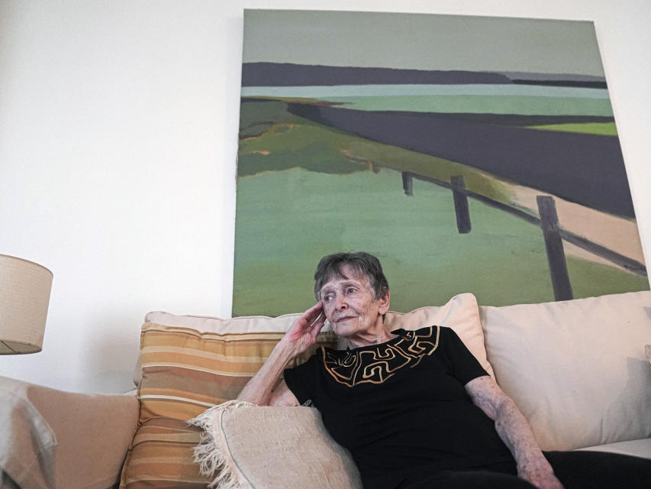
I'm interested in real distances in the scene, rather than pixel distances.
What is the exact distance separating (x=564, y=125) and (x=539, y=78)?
0.84 ft

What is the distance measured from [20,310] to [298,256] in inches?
37.9

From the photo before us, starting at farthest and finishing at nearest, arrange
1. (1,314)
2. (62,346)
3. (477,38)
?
(477,38)
(62,346)
(1,314)

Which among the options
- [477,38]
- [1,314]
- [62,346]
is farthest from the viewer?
[477,38]

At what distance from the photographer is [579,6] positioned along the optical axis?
109 inches

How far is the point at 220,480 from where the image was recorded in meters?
1.32

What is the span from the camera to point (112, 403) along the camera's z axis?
1.49 metres

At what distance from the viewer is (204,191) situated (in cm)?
236

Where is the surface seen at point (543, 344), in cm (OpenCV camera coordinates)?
(67, 31, 176)

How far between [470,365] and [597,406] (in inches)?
16.6

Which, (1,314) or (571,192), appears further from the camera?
(571,192)

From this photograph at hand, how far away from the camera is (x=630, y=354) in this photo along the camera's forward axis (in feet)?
5.62

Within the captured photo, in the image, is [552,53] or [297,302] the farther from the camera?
[552,53]

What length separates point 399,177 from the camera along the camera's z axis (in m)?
2.39

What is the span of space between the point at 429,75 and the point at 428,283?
38.1 inches

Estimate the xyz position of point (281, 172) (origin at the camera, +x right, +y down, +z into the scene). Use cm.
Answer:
(-18, -30, 237)

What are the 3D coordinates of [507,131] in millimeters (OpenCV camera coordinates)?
(793, -493, 2488)

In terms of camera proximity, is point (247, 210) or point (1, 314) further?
point (247, 210)

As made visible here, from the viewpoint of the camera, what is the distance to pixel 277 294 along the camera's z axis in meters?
2.19

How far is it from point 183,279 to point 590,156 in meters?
1.79

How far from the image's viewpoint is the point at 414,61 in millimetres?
2587

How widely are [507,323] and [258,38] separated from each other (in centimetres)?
163

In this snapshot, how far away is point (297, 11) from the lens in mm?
2643
